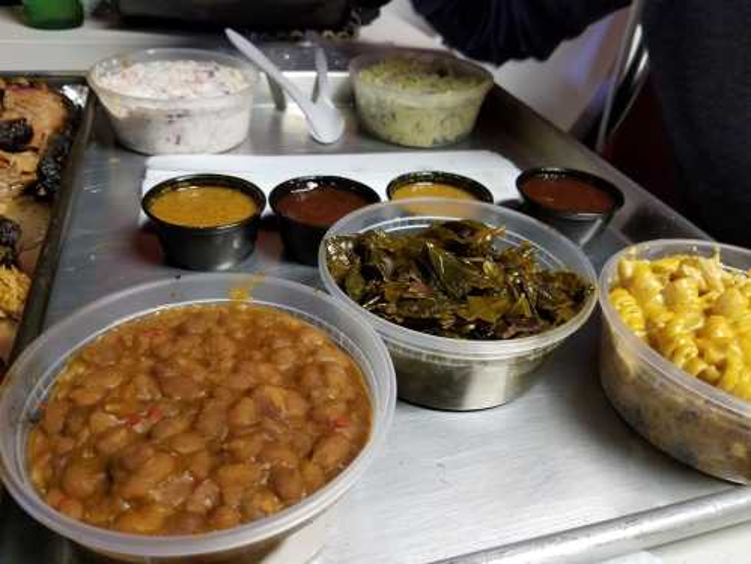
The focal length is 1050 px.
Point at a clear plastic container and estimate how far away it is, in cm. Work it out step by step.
Position in the image: (452, 355)
Endpoints: (395, 202), (518, 394)
Size in the image = √((518 - 395)² + (394 - 202)²) = 228 px
Actual size ≈ 9.8 cm
Distance = focal length × actual size / size in the image = 1050 × 9.8 / 228 = 45.1 cm
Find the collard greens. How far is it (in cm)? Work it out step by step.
Position in the image: (453, 282)
Endpoints: (327, 260), (583, 303)
Size in the image = √((583 - 327)² + (303 - 260)²) = 260 px
Actual size ≈ 11.6 cm
Distance = focal length × actual size / size in the image = 1050 × 11.6 / 260 = 46.8 cm
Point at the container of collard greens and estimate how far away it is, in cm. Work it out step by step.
Position in the image: (458, 295)
Endpoints: (319, 250), (578, 328)
Size in the image = √((578 - 319)² + (328 - 250)²) = 270 px
Actual size ≈ 12.0 cm
Distance = focal length × actual size / size in the image = 1050 × 12.0 / 270 = 46.7 cm
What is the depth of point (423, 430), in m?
0.445
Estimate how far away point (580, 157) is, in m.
0.656
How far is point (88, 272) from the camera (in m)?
0.518
